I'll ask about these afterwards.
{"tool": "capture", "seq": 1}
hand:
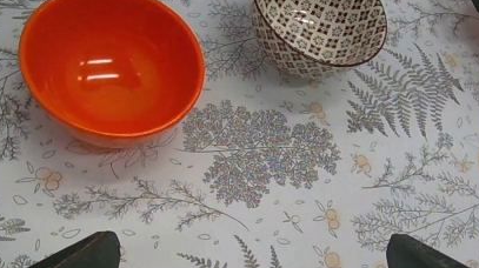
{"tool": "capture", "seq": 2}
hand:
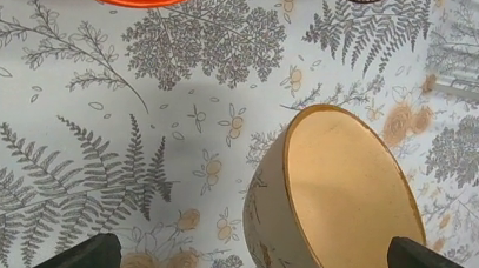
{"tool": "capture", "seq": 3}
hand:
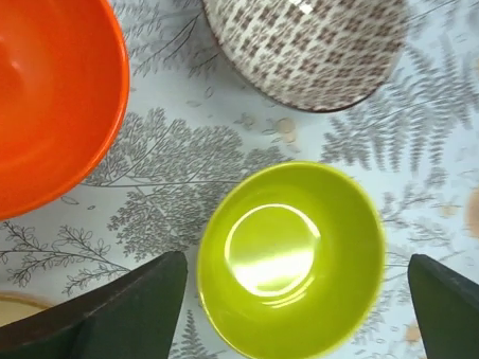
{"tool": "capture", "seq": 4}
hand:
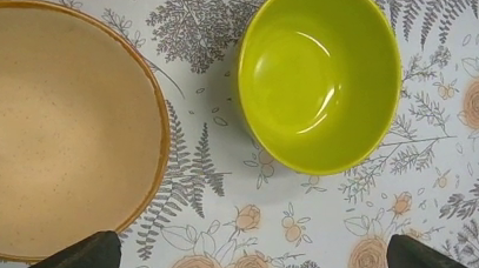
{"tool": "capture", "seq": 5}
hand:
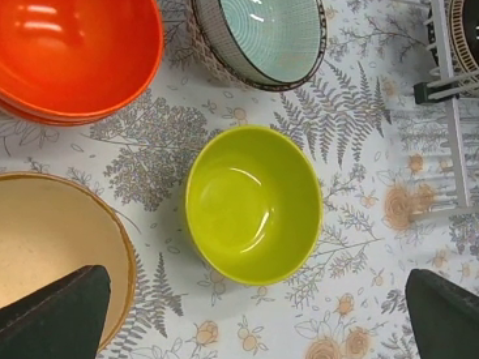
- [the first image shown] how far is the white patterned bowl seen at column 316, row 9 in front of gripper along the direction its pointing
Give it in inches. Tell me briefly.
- The white patterned bowl seen at column 316, row 9: 11.9 inches.
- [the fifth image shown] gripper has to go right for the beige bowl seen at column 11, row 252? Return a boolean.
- false
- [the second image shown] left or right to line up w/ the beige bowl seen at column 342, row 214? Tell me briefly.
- The answer is right.
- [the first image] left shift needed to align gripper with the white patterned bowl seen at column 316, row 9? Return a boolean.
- false
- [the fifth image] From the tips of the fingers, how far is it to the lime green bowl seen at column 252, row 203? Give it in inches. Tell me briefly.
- 10.3 inches away.
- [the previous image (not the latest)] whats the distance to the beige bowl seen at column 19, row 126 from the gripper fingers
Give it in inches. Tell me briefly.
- The fingertips are 6.2 inches from the beige bowl seen at column 19, row 126.
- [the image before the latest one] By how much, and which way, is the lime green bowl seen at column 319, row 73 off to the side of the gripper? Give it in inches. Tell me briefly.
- My estimate is 1.7 inches to the right.
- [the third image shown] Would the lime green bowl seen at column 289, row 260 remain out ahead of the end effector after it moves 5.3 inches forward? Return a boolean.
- false
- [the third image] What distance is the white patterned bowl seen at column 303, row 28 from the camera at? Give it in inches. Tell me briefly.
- 10.2 inches or so.
